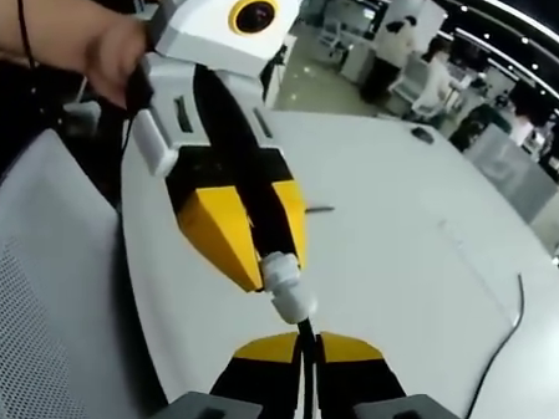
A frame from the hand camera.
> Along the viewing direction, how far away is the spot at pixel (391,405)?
4.9 cm.
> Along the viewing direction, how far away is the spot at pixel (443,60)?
220.3 cm.
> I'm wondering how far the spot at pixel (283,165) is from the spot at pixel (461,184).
80.1 cm.
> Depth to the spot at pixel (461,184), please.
69.4 cm.
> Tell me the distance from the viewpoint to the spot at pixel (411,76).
231.4 cm.
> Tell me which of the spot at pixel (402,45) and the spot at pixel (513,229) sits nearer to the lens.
The spot at pixel (513,229).
